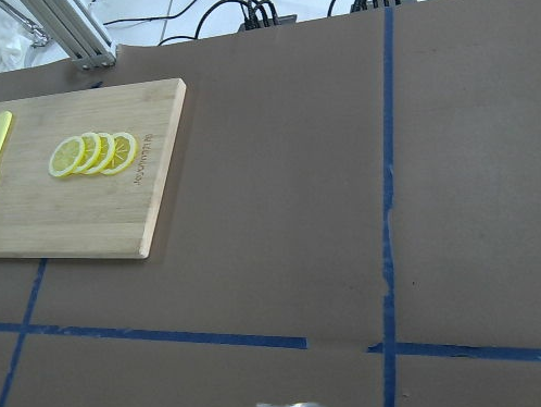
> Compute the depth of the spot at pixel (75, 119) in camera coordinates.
661 millimeters
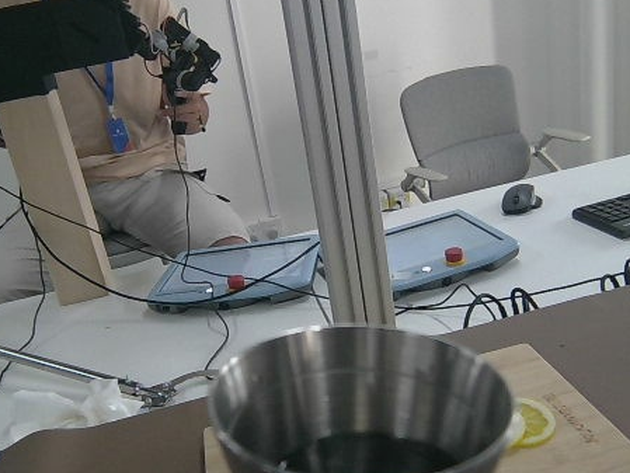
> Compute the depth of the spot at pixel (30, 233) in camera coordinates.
1465 millimeters
